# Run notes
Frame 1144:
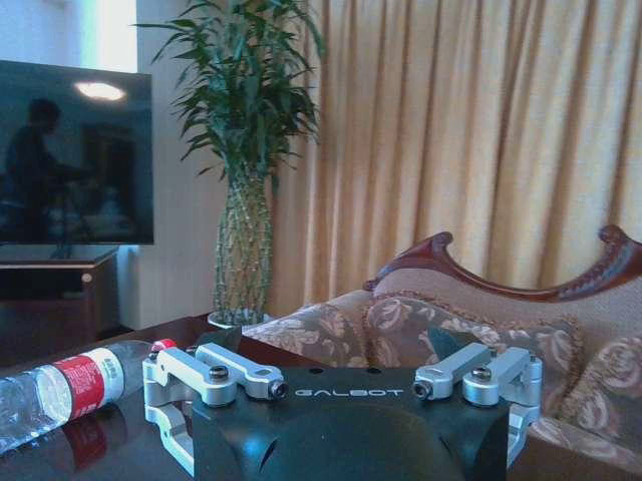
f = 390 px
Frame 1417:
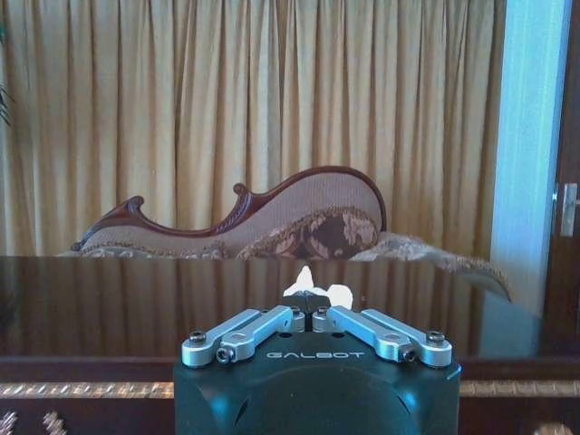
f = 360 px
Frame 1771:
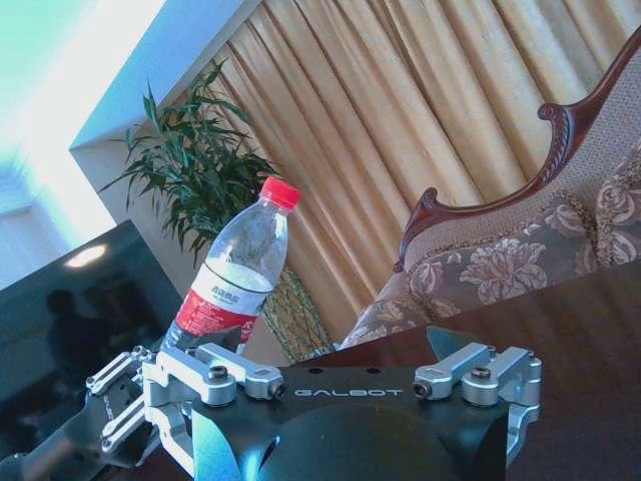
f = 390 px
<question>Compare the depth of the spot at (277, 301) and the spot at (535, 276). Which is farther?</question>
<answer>The spot at (277, 301).</answer>
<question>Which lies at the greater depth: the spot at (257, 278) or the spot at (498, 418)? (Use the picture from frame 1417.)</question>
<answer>The spot at (257, 278).</answer>
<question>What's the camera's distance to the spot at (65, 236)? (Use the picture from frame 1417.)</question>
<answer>Around 2.45 meters.</answer>
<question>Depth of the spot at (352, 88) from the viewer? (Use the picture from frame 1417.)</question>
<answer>Around 2.47 meters.</answer>
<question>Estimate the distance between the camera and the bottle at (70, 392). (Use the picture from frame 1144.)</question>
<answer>Around 0.38 meters.</answer>
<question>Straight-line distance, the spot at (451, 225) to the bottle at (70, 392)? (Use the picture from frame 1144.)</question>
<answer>Around 2.00 meters.</answer>
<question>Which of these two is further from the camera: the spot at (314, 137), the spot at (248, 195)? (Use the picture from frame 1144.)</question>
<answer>The spot at (314, 137).</answer>
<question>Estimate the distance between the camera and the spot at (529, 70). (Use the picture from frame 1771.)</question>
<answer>Around 1.89 meters.</answer>
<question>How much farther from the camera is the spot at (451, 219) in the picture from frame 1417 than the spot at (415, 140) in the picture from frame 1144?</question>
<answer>0.39 meters.</answer>
